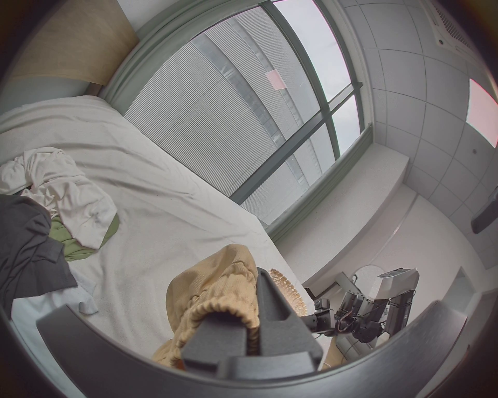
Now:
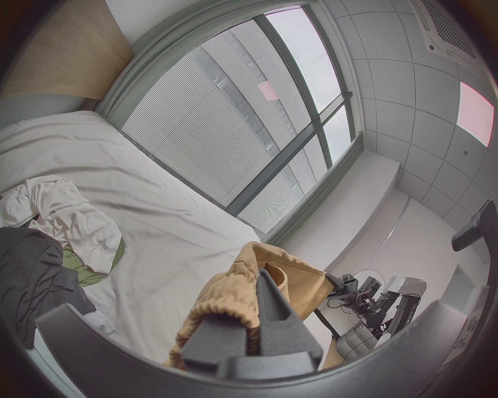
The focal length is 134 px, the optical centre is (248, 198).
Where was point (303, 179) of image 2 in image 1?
[308, 171]
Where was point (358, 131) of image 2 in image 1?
[368, 122]
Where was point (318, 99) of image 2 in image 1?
[327, 89]
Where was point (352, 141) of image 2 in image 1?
[362, 132]
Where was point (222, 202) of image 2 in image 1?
[225, 191]
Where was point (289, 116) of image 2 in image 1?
[296, 105]
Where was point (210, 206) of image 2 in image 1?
[213, 193]
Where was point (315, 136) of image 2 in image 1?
[323, 125]
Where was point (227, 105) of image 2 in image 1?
[233, 91]
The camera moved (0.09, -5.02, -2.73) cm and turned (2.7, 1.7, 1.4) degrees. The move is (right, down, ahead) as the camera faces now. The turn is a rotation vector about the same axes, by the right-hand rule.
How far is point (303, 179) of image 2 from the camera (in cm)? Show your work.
Match in image 1: (308, 171)
Lens distortion: small
Without the rotation = (308, 171) rotated by (-2.7, -1.7, -1.4) degrees = (302, 176)
Parallax in y = 176 − 179 = -3 px, too small to triangulate
Depth ≈ 181.7 cm
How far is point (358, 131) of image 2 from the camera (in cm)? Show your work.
Match in image 1: (368, 122)
Lens distortion: too large to triangulate
Depth ≈ 186.4 cm
